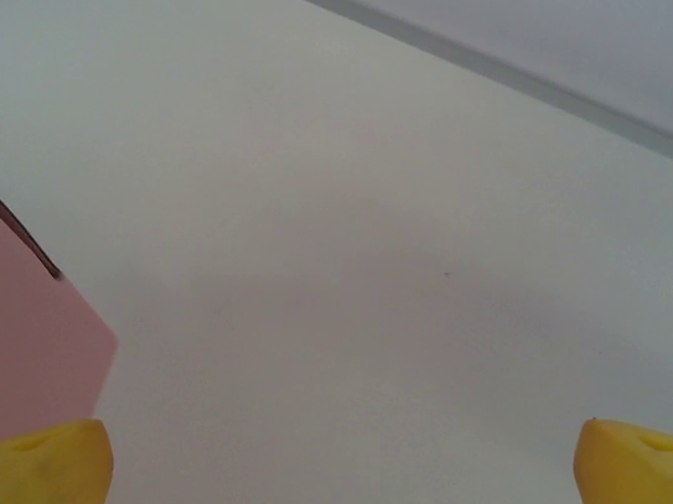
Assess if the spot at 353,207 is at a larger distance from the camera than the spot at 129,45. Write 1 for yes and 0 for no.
0
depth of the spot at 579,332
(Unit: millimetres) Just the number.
266
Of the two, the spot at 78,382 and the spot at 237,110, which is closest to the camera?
spot at 78,382
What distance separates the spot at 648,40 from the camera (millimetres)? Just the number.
326
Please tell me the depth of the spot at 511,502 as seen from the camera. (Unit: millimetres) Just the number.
225
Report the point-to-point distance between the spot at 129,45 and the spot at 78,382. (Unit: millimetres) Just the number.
311
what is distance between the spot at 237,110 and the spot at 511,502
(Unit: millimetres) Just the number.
320
